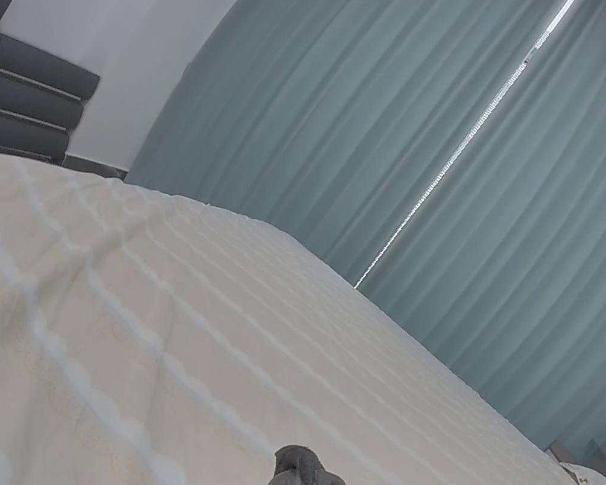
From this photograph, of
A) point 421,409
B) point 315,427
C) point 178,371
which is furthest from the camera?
point 421,409

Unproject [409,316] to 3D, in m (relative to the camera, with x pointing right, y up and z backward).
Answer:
(0.500, -0.336, -1.393)

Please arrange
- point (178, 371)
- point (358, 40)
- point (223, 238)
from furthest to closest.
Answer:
point (358, 40)
point (223, 238)
point (178, 371)

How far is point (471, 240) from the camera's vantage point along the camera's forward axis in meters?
1.33

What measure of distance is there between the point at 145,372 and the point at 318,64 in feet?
5.82

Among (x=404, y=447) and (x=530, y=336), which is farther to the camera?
(x=530, y=336)

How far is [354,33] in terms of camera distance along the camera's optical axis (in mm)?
1551

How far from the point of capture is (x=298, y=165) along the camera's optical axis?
5.345ft

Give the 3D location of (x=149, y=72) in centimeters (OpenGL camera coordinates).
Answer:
(-89.5, 105.7, -172.1)

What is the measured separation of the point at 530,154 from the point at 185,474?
1.68 metres

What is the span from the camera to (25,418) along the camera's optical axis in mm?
110

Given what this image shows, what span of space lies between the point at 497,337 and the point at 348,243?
2.743 ft

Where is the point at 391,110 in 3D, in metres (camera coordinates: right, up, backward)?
(0.422, 0.653, -1.492)

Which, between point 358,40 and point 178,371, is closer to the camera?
point 178,371

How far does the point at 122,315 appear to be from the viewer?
236mm

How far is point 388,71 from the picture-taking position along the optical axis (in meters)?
1.50

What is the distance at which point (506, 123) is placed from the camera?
1311 mm

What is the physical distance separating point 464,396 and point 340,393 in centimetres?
64.0

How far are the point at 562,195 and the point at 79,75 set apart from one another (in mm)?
2417

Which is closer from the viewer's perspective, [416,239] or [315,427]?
[315,427]

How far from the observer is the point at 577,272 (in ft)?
3.81

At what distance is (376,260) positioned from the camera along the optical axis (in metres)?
1.47

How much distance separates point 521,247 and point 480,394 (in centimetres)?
72.1
